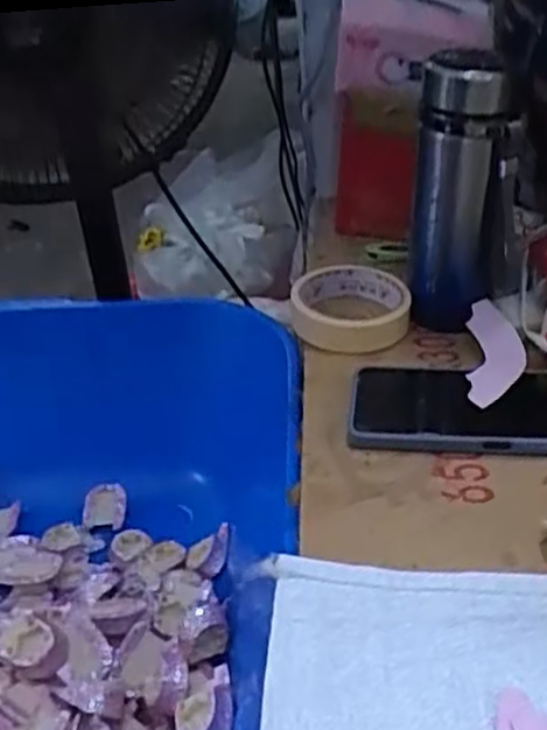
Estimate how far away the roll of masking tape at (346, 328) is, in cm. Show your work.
Opposite edges: (290, 309), (410, 309)
Real size ~ 9.5 cm
Size in the image = 410 - 290 = 120 px
Focal length ~ 830 px
Depth = focal length * real size / size in the image = 830 * 9.5 / 120 = 65.7 cm
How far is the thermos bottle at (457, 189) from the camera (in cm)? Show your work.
Opposite edges: (468, 49), (459, 331)
Real size ~ 20.9 cm
Size in the image = sqrt((468 - 459)**2 + (331 - 49)**2) = 282 px
Depth = focal length * real size / size in the image = 830 * 20.9 / 282 = 61.5 cm
